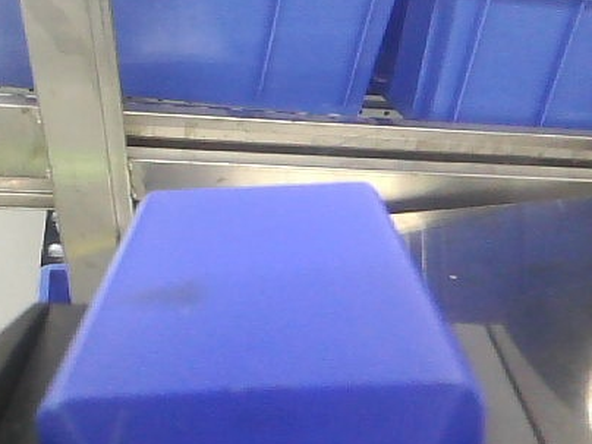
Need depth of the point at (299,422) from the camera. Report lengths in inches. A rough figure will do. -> 3
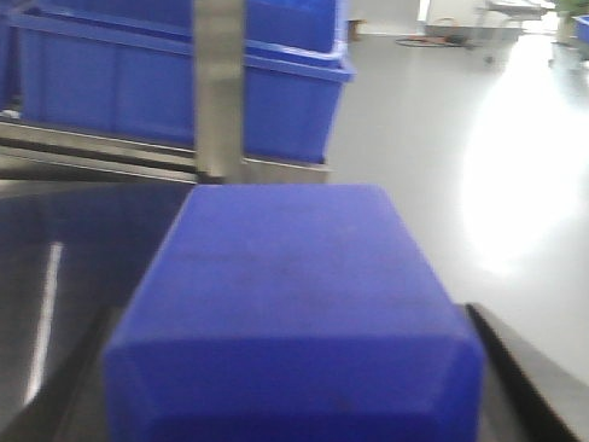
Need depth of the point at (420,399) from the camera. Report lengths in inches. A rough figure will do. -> 3
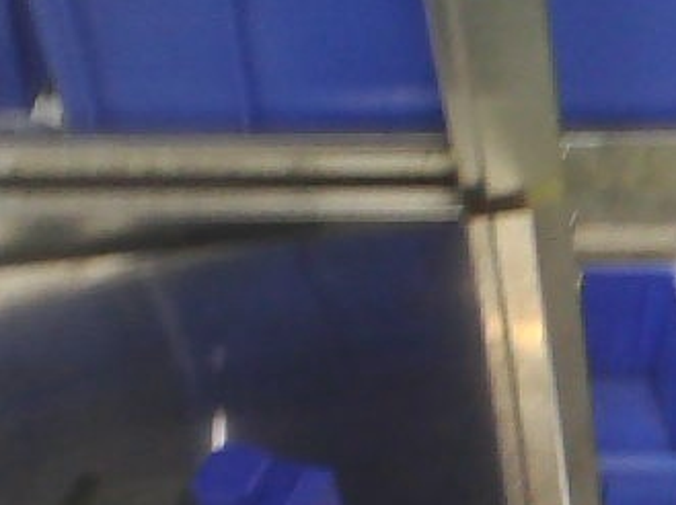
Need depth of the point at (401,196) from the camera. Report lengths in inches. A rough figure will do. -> 25
